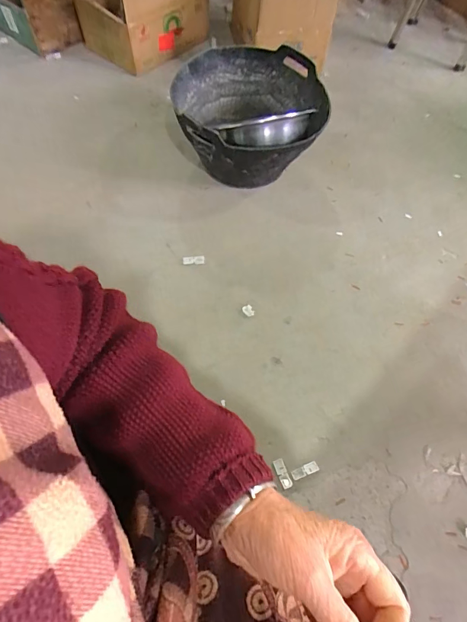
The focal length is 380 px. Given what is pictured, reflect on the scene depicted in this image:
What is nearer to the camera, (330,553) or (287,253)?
(330,553)

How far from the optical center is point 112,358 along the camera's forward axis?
0.914 ft

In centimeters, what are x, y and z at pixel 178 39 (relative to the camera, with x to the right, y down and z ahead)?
(-21.5, -105.3, 145.8)

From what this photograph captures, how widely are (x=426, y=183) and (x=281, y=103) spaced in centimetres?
52.9

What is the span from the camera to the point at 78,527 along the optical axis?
0.13 meters

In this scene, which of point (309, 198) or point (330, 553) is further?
point (309, 198)

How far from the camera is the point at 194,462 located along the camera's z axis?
0.829 feet

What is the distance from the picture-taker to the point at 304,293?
3.159 ft

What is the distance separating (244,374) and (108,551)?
71.6 centimetres

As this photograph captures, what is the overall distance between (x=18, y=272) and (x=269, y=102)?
121.6 cm

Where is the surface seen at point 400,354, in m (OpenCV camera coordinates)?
(0.401, 0.104, 0.900)

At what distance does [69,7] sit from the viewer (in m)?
1.31

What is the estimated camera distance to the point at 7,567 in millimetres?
111

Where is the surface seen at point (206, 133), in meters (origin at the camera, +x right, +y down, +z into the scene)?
(-0.065, -0.431, 0.911)

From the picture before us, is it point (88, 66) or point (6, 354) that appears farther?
point (88, 66)

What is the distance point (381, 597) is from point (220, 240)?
0.91m

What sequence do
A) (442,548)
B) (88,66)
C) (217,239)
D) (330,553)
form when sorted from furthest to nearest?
(88,66) > (217,239) > (442,548) > (330,553)

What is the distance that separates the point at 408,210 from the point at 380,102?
51.4cm

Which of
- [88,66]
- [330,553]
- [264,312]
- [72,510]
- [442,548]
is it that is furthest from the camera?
[88,66]

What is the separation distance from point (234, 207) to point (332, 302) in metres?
0.40

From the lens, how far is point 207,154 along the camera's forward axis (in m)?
1.01

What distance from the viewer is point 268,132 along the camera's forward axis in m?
0.93

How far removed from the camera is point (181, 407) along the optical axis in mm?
277
